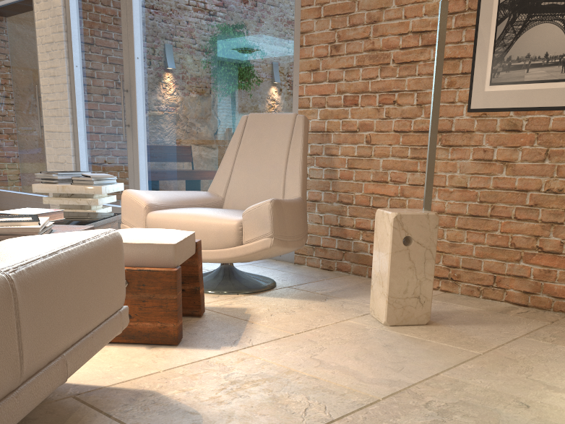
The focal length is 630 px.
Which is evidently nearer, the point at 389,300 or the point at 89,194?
the point at 389,300

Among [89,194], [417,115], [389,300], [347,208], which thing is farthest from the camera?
[89,194]

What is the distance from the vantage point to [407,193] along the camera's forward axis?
3.78 metres

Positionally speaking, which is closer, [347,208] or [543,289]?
[543,289]

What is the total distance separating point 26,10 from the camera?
7.00 meters

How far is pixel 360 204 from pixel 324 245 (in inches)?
15.9

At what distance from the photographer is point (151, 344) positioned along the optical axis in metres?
2.49

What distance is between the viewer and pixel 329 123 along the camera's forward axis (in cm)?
417

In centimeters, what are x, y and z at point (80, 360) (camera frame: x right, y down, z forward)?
(-53, 38, 161)

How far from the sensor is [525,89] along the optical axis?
3266 mm

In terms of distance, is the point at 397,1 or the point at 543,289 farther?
the point at 397,1

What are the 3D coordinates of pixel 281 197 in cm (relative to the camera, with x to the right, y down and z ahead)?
(-1, -8, 385)

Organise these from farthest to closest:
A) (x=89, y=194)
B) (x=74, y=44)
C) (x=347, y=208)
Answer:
(x=74, y=44) > (x=89, y=194) > (x=347, y=208)

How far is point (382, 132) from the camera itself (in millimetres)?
3889

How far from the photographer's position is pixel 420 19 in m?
3.70

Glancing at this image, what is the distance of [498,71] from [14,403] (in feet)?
9.48

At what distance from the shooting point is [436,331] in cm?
277

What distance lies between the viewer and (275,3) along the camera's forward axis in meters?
4.57

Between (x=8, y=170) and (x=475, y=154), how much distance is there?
5.99 metres

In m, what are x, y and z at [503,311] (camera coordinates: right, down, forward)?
(1.14, 0.51, 3.18)

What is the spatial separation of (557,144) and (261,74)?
2.21 m

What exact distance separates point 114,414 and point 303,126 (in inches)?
98.7

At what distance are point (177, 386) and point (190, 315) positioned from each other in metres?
0.90
